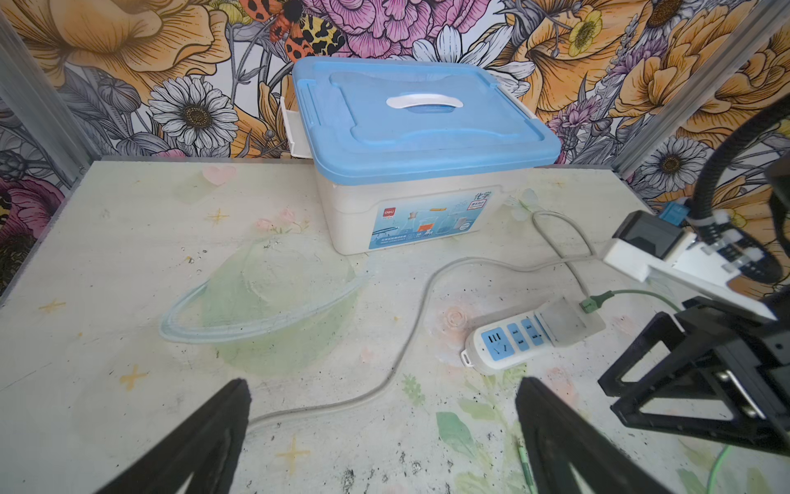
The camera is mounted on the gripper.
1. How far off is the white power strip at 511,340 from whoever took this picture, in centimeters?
35.7 centimeters
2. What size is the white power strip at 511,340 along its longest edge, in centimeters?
15.8 centimeters
